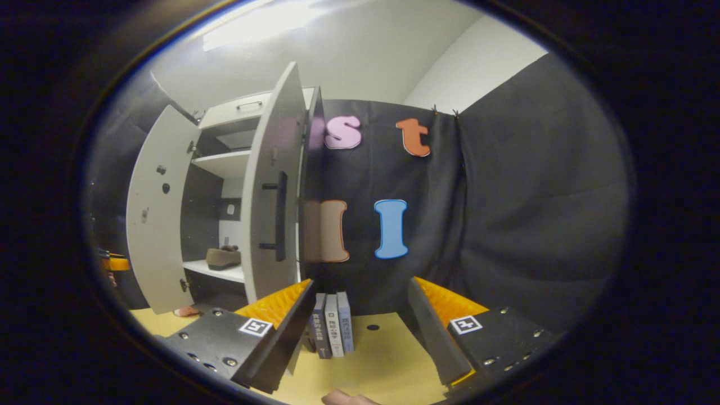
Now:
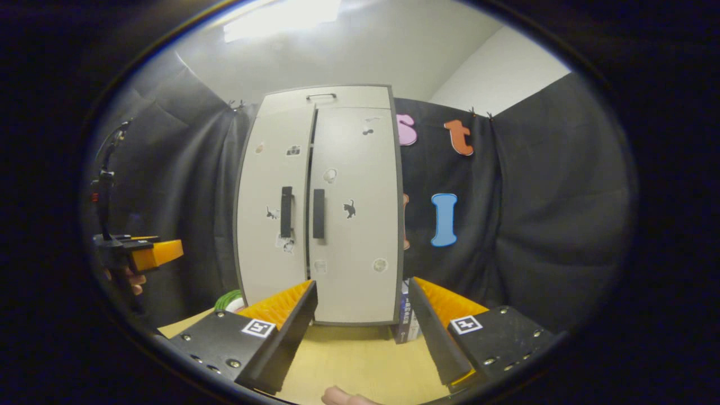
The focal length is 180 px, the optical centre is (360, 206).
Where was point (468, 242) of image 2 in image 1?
[422, 254]
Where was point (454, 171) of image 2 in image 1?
[404, 175]
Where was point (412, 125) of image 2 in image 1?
[357, 126]
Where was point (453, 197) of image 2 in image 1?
[402, 203]
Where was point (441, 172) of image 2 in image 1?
[388, 176]
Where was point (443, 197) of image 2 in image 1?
[389, 203]
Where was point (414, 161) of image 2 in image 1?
[357, 165]
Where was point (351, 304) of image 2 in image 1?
hidden
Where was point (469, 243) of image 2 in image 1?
[424, 255]
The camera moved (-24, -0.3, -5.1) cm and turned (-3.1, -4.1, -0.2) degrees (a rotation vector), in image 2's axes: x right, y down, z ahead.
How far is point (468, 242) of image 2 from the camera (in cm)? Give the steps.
Same point in image 1: (422, 254)
Lens distortion: too large to triangulate
Depth ≈ 86.5 cm
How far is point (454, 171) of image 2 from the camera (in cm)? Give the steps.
Same point in image 1: (404, 175)
Lens distortion: too large to triangulate
Depth ≈ 88.9 cm
